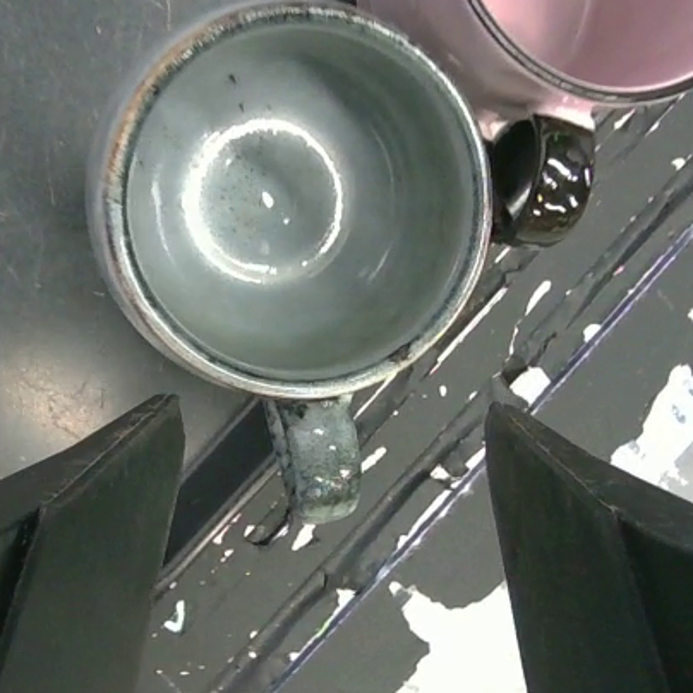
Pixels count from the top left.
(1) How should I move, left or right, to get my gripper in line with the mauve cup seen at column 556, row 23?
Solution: Should be right.
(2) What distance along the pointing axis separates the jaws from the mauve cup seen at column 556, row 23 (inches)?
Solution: Around 5.1 inches forward.
